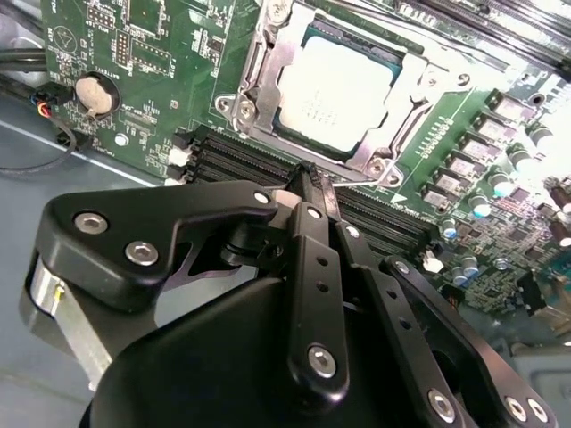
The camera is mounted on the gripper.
Prompt: how far away is the cpu seen at (335, 94) from the camera in this shot
Response: 15.6 cm.

Prompt: what is distance of the green motherboard seen at (161, 53) to the camera
Response: 16.9 cm.

Prompt: distance the cpu seen at (335, 94) and the green motherboard seen at (161, 53)
Response: 8.6 cm.

Prompt: At what distance from the camera does point (319, 387) appear?
Response: 6.0 cm.

Prompt: Guess how far point (451, 157) is from the lens.
Response: 16.9 cm.

Prompt: Is point (245, 59) set back farther from the camera than point (55, 399)? Answer yes or no.
Response: Yes.

Prompt: Q: distance between point (245, 59) and point (451, 157)?
Response: 10.8 cm.

Prompt: what is distance of point (46, 261) to the camera
Response: 7.2 cm.

